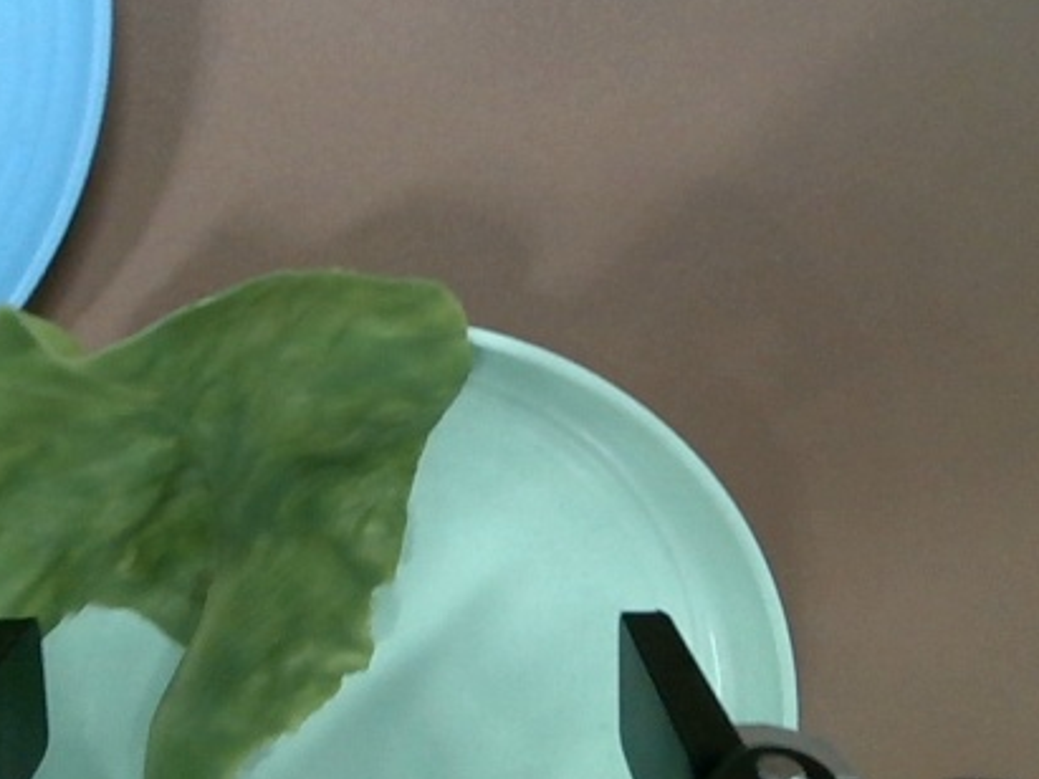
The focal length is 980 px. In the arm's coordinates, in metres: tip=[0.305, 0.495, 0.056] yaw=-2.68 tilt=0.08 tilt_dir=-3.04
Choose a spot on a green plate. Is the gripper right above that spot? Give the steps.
Green plate: pixel (562, 512)
Where the gripper would land: (330, 542)
Offset right in the picture ≈ 0.050 m
Offset up in the picture ≈ 0.000 m
Picture right, in the arm's axes = (cos(yaw), sin(yaw)) = (cos(-2.68), sin(-2.68)) = (-0.895, -0.445)
Picture up, in the arm's axes = (-sin(yaw), cos(yaw)) = (0.445, -0.895)
Move = offset right × picture right + offset up × picture up = 0.050 × (-0.895, -0.445) + 0.000 × (0.445, -0.895) = (-0.045, -0.022) m
Goal = tip + move = (0.305, 0.495) + (-0.045, -0.022) = (0.260, 0.473) m
Distance to move = √((-0.045)² + (-0.022)²) = 0.050 m
Lined up (within 0.02 m)? 0.050 ≥ 0.02, so no
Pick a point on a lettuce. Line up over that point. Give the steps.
Lettuce: pixel (203, 474)
Where the gripper would land: (330, 542)
Offset right in the picture ≈ -0.024 m
Offset up in the picture ≈ 0.016 m
Picture right, in the arm's axes = (cos(yaw), sin(yaw)) = (cos(-2.68), sin(-2.68)) = (-0.895, -0.445)
Picture up, in the arm's axes = (-sin(yaw), cos(yaw)) = (0.445, -0.895)
Move = offset right × picture right + offset up × picture up = -0.024 × (-0.895, -0.445) + 0.016 × (0.445, -0.895) = (0.029, -0.004) m
Goal = tip + move = (0.305, 0.495) + (0.029, -0.004) = (0.334, 0.491) m
Distance to move = √(0.029² + (-0.004)²) = 0.029 m
Lined up before the move (within 0.02 m)? 0.029 ≥ 0.02, so no
